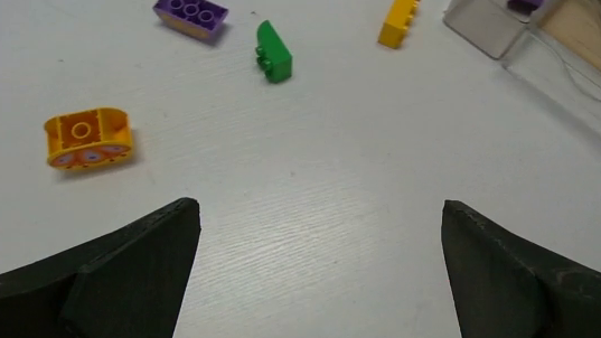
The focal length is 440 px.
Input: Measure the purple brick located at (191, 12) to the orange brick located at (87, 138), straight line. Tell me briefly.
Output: About 16.2 cm apart.
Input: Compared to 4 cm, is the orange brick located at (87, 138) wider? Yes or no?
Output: Yes.
